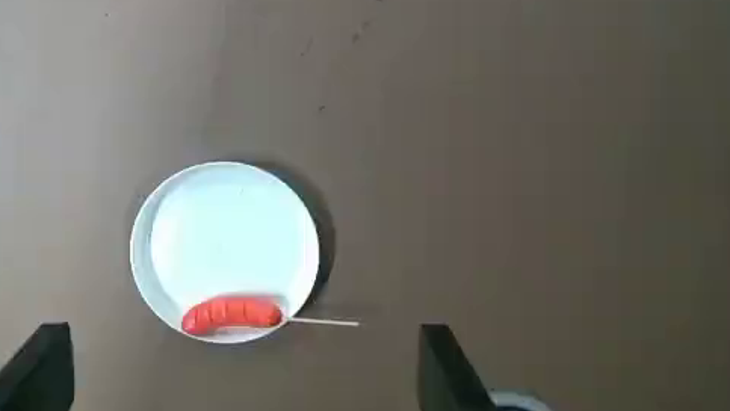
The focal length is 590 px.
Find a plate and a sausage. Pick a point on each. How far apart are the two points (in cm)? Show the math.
Plate: at (224, 228), depth ≈ 58.0 cm
Sausage: at (216, 312), depth ≈ 56.8 cm
Gap in the image plane ≈ 7.9 cm
Depth gap = 58.0 - 56.8 = 1.2 cm
Total distance = √(gap in the image plane² + depth gap²) = √(7.9² + 1.2²) = 8.0 cm
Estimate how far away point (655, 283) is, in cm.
58.5
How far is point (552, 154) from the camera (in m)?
0.57
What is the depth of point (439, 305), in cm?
59.2
